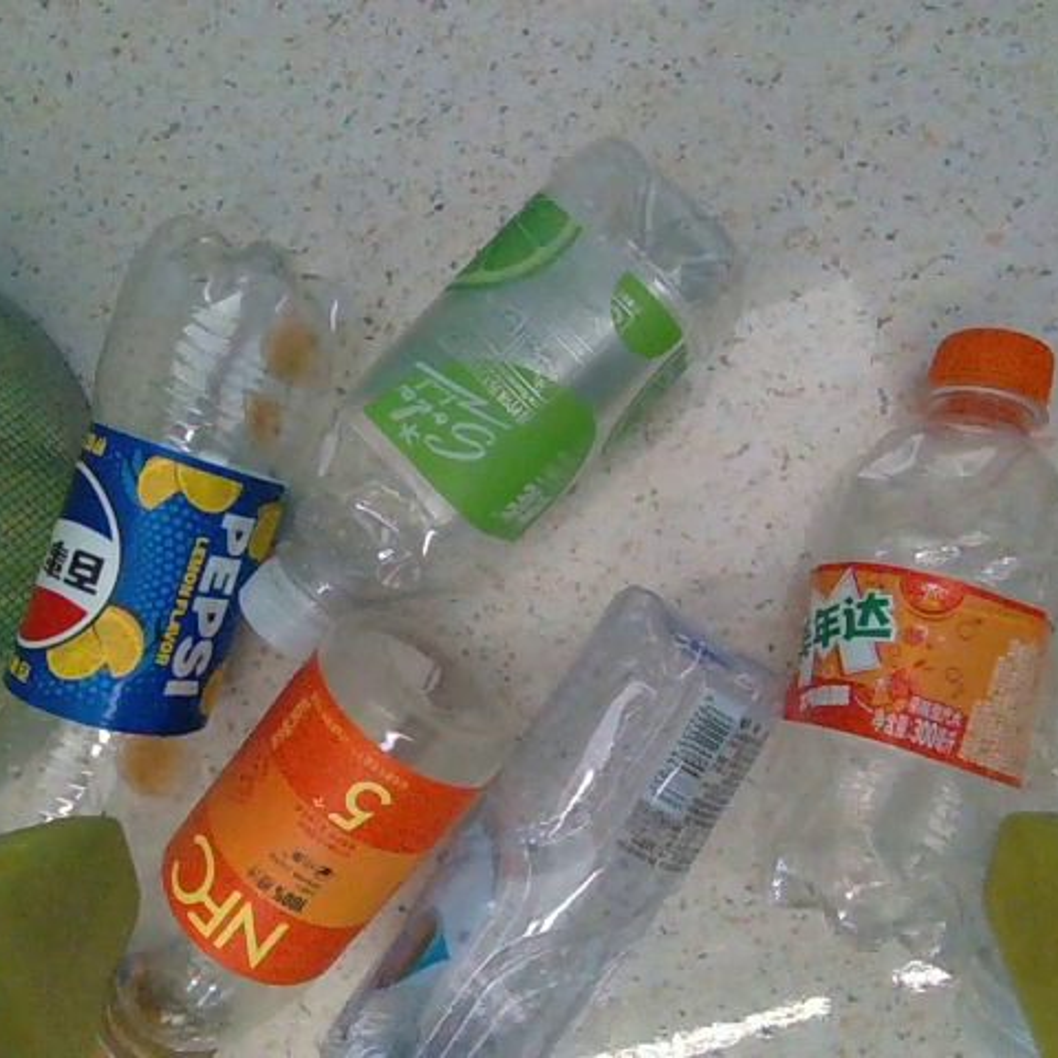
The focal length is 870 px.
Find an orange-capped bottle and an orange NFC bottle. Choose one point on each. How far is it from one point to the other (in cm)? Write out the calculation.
Orange-capped bottle: pixel (926, 640), depth ≈ 19.7 cm
Orange NFC bottle: pixel (309, 827), depth ≈ 20.8 cm
Offset across the image ≈ 15.2 cm
Depth offset = 20.8 - 19.7 = 1.1 cm
Distance = √(offset across the image² + depth offset²) = √(15.2² + 1.1²) = 15.2 cm
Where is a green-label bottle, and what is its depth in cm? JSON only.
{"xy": [519, 419], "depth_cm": 21.3}
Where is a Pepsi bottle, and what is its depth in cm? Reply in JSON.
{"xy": [144, 574], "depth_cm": 22.8}
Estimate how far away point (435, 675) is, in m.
0.23
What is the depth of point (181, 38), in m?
0.30
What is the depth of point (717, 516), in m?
0.26
